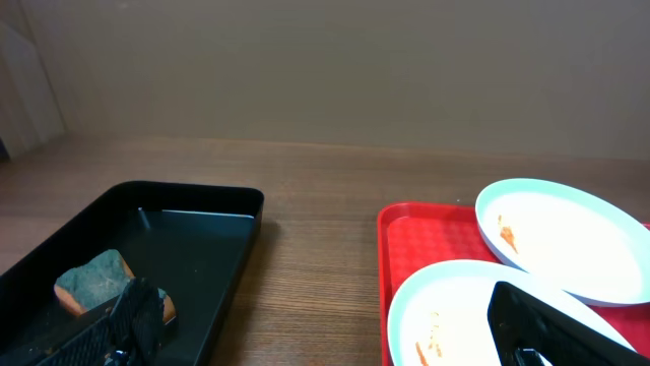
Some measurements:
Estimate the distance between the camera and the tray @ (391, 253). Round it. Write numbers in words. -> Thirty-six centimetres.
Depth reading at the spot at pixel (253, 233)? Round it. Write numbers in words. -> Thirty-four centimetres.
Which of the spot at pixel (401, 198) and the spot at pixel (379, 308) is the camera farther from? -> The spot at pixel (401, 198).
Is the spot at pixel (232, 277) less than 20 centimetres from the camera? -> Nope.
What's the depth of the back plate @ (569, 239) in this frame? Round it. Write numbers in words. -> Thirty-eight centimetres.
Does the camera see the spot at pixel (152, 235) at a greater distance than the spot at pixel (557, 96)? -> Nope.
